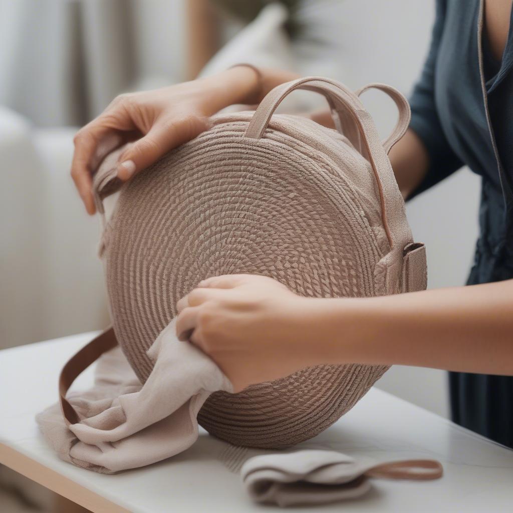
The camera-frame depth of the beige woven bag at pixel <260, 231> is 87.5 centimetres.
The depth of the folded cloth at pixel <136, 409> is 86.9 centimetres.
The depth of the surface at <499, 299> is 78.7 centimetres.
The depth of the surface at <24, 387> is 109.1 centimetres.
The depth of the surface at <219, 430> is 95.1 centimetres.
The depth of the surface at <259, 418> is 91.8 centimetres.
